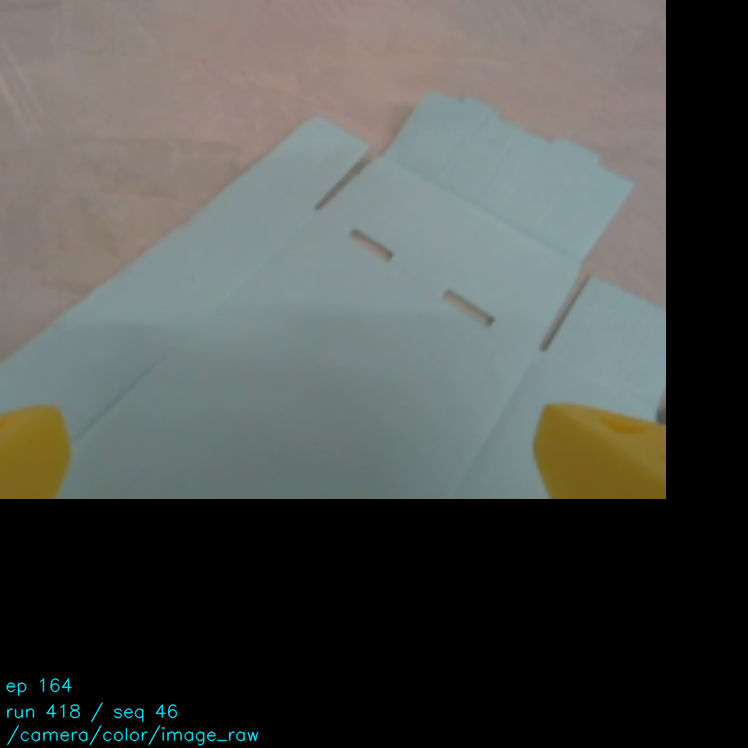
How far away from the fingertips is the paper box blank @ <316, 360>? about 0.072 metres
